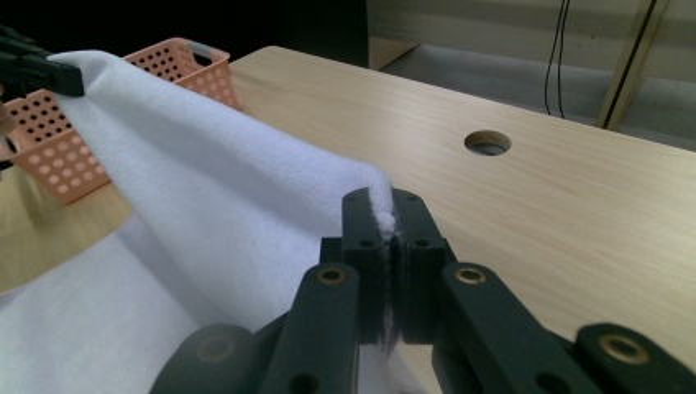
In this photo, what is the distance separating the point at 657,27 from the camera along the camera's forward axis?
106.3cm

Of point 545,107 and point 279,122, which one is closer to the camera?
point 279,122

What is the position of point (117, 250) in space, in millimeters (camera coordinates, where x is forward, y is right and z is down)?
(368, -239, 56)

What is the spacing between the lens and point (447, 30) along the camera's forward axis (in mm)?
1485

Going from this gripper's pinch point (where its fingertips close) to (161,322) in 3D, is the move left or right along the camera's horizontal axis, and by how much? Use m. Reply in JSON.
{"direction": "left", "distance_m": 0.163}

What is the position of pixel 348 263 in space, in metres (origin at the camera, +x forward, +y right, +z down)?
(0.076, 0.000, 0.014)

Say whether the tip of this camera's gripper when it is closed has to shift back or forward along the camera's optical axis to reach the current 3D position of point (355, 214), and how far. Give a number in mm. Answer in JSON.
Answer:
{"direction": "back", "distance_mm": 23}

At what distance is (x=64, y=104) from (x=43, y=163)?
17.3 cm

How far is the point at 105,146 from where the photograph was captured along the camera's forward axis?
26.0 centimetres

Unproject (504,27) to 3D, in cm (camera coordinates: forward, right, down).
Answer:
(133.0, 59.0, -63.6)

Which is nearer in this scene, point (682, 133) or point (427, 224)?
point (427, 224)

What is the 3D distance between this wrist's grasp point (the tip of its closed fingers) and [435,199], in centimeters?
24.6

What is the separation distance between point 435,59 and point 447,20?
21.61 inches

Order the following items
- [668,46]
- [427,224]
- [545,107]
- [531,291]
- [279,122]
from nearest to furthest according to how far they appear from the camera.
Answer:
[427,224]
[531,291]
[279,122]
[668,46]
[545,107]

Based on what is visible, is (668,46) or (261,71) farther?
(668,46)

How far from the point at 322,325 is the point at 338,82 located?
550mm

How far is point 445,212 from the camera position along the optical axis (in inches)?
13.06

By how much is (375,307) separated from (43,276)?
0.425 m

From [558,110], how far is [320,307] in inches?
65.35

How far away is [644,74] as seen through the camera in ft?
3.779

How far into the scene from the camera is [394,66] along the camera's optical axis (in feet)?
6.700

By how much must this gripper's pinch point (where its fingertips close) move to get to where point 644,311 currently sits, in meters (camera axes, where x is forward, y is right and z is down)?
(0.125, 0.190, 0.070)

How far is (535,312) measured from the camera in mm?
249

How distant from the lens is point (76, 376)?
270 mm

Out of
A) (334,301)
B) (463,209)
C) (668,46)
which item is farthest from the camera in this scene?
(668,46)

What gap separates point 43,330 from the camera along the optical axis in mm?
307

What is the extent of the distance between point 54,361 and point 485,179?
0.405 metres
